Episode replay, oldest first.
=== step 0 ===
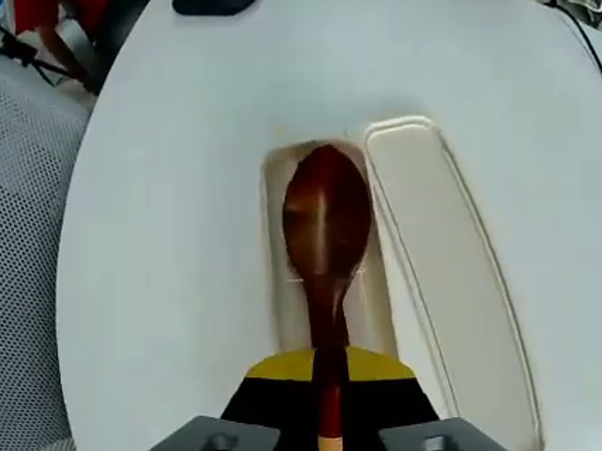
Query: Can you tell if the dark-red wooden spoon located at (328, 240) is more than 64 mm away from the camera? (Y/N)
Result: Y
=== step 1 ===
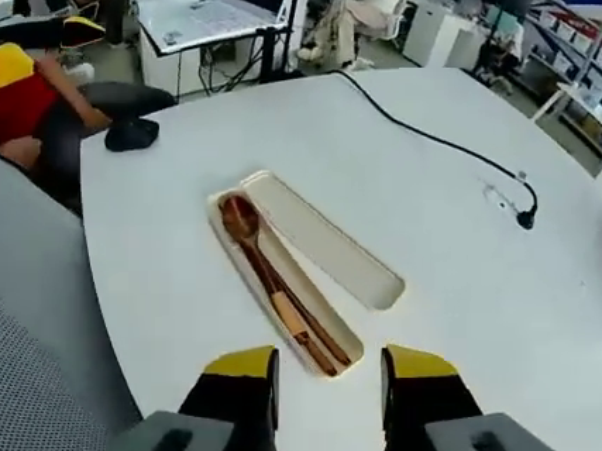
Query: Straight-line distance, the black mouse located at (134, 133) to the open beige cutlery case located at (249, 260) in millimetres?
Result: ~290 mm
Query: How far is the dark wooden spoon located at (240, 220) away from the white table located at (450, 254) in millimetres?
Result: ~268 mm
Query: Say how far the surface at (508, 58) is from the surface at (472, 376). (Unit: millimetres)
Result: ~4691 mm
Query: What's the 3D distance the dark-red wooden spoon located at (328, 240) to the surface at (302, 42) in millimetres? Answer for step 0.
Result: ~165 mm
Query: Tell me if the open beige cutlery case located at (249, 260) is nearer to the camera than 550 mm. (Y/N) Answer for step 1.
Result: Y
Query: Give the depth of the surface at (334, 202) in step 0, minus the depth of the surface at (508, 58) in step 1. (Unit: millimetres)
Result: -2885 mm
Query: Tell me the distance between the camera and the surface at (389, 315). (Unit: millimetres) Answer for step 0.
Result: ~134 mm
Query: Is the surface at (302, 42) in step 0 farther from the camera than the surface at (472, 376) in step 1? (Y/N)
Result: N
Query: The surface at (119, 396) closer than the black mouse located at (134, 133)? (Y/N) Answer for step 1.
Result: Y
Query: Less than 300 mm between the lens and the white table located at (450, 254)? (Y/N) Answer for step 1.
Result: N
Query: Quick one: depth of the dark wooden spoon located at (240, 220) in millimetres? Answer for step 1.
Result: ~327 mm
